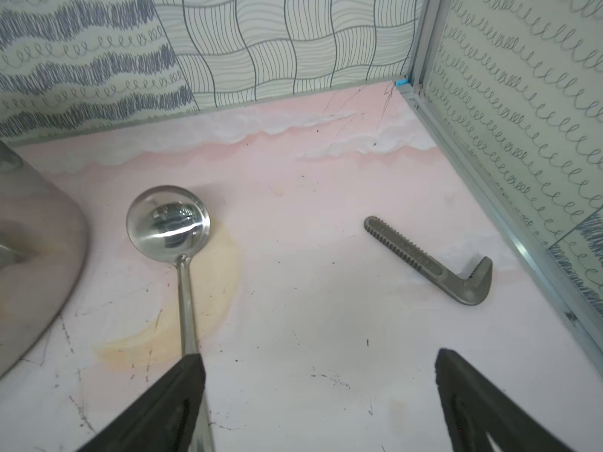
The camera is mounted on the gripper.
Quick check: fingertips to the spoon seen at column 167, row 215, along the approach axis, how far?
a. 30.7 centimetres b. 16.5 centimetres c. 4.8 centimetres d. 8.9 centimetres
b
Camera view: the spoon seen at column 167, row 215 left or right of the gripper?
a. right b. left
b
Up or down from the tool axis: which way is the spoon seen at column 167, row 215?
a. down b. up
a
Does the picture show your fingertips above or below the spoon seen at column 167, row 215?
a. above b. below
b
